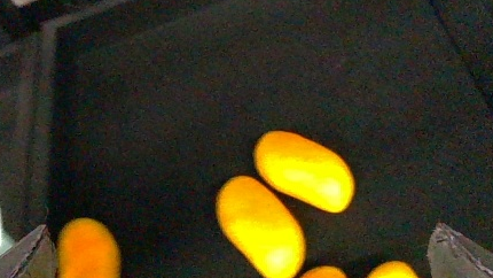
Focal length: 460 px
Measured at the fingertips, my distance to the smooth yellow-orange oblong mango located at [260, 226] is 35.9 cm.
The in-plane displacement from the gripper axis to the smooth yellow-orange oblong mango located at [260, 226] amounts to 5.6 cm right and 23.3 cm down.
